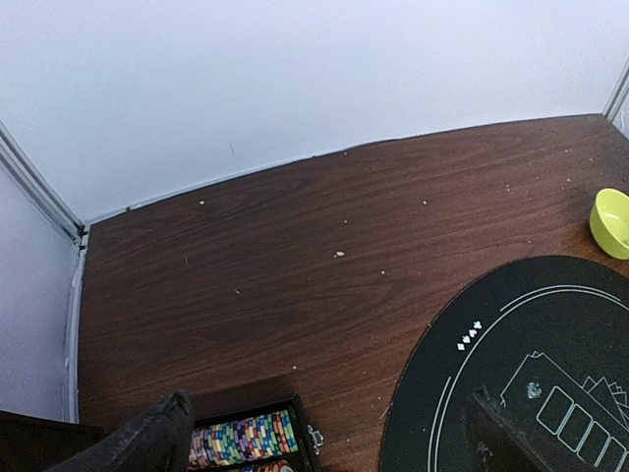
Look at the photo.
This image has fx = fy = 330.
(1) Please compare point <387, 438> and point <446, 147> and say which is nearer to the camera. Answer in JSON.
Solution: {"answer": "point <387, 438>"}
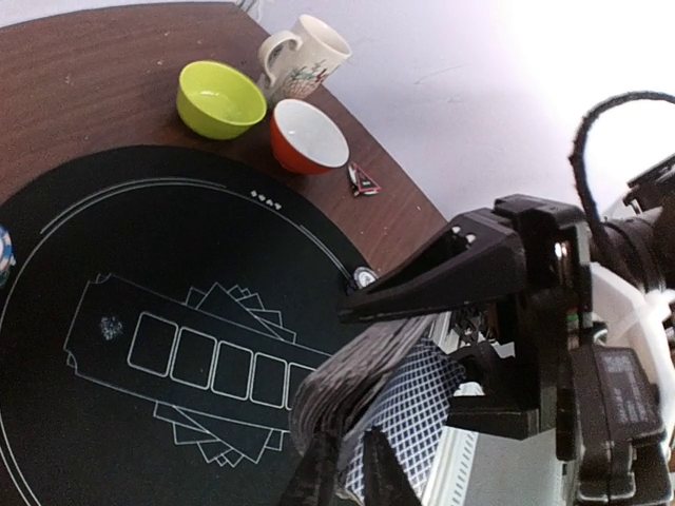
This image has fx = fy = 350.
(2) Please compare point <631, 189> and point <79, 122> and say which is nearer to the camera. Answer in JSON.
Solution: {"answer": "point <79, 122>"}
